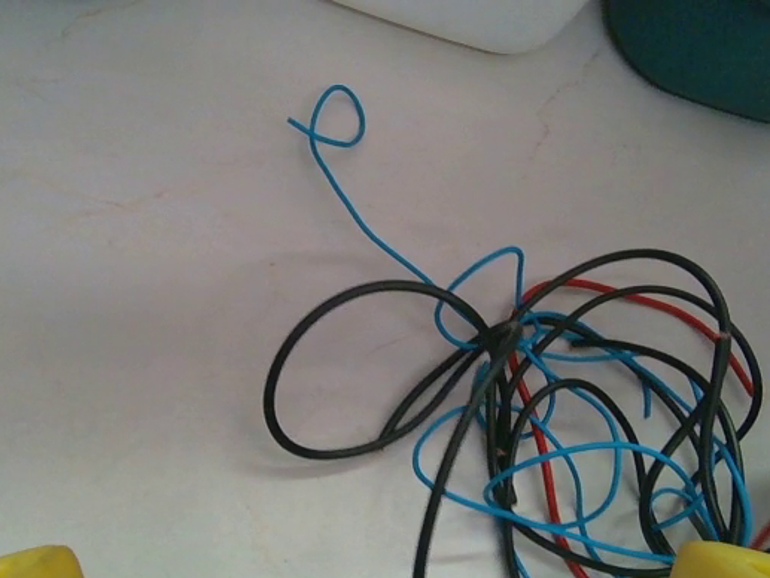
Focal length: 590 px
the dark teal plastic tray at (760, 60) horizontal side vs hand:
right
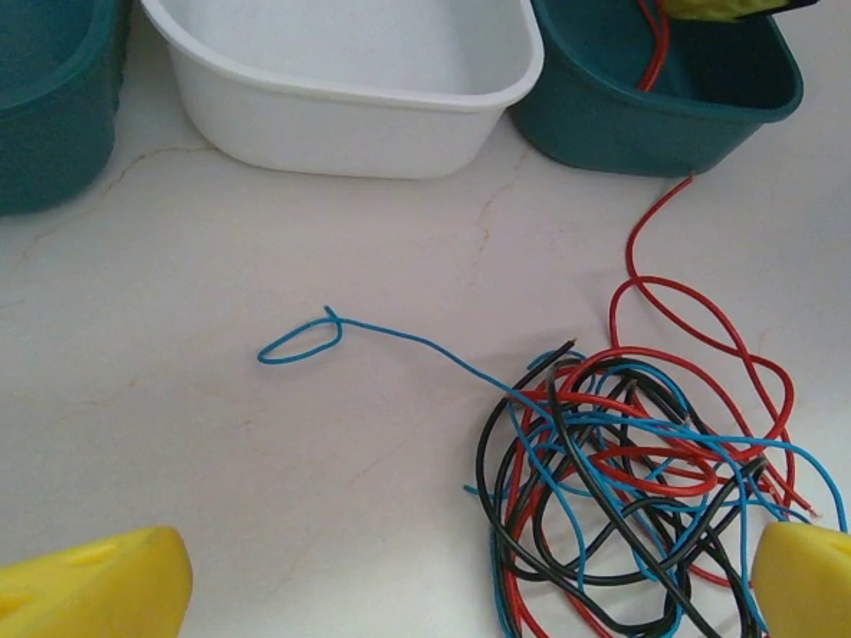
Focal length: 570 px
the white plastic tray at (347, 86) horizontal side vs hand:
left
